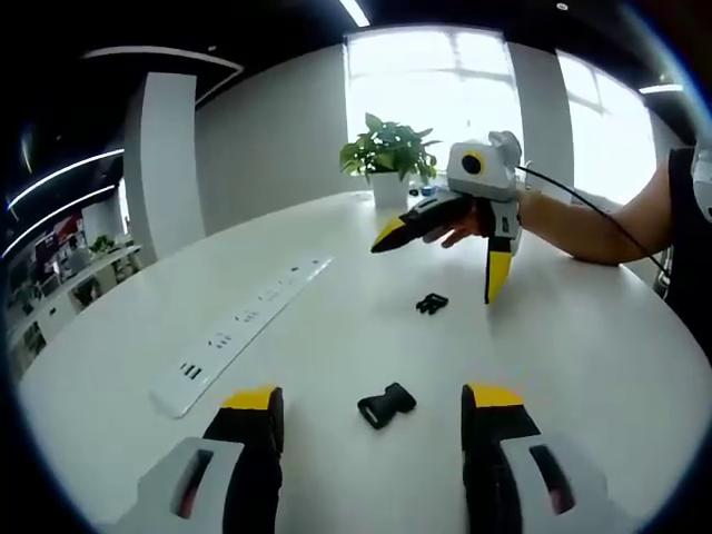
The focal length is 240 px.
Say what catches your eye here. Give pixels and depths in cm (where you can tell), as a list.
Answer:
- white table (580, 334)
- buckle (387, 405): 11.8 cm

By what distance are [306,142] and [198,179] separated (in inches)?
49.07

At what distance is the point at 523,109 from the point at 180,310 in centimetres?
269.7

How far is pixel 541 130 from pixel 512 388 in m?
2.57

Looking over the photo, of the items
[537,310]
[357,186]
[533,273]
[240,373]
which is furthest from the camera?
[357,186]

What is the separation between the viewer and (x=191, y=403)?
11.5cm

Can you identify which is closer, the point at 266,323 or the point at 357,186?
the point at 266,323

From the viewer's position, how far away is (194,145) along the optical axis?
173.7 centimetres

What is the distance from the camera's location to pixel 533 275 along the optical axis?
25.4 cm

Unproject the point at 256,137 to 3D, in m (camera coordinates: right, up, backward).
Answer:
(-1.234, 1.587, -2.092)

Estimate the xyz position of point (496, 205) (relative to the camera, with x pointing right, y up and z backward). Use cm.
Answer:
(13.2, 7.4, -20.4)

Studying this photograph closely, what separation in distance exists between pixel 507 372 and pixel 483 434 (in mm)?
89

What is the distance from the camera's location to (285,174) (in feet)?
7.33

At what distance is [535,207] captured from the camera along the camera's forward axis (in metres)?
0.26

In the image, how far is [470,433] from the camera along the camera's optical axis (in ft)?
0.23

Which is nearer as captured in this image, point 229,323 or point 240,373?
point 240,373

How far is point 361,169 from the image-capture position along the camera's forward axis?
83.7 cm

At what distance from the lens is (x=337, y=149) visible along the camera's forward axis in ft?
6.81
